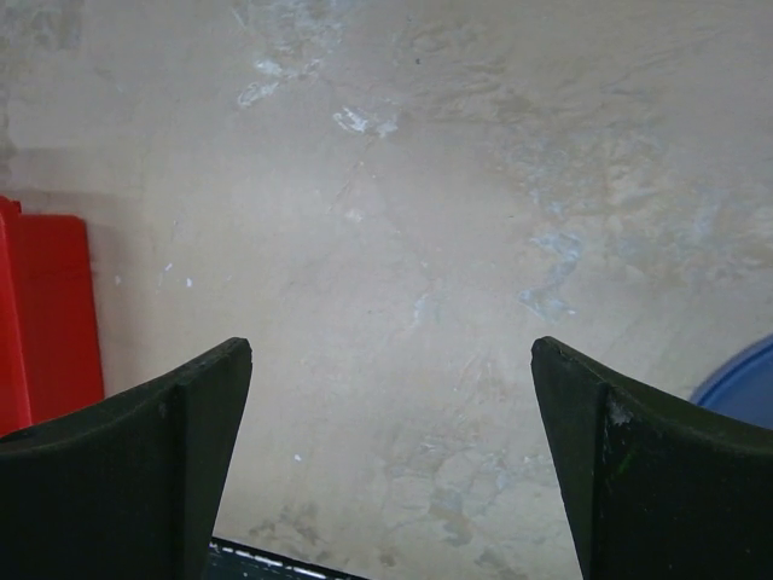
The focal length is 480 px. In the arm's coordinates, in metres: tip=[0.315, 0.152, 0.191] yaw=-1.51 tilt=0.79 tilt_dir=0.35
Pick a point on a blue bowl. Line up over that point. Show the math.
Blue bowl: pixel (739, 392)
Where the gripper would land: (466, 283)
Offset right in the picture ~ 0.167 m
Offset up in the picture ~ -0.062 m
Picture right, in the arm's axes = (cos(yaw), sin(yaw)) = (cos(-1.51), sin(-1.51)) = (0.061, -0.998)
Picture up, in the arm's axes = (-sin(yaw), cos(yaw)) = (0.998, 0.061)
Move = offset right * picture right + offset up * picture up = 0.167 * (0.061, -0.998) + (-0.062) * (0.998, 0.061) = (-0.052, -0.170) m
New position = tip + move = (0.315, 0.152) + (-0.052, -0.170) = (0.263, -0.018) m
Length of the move = sqrt((-0.052)**2 + (-0.170)**2) = 0.178 m
Lined up before moving (within 0.02 m)? 0.178 >= 0.02, so no
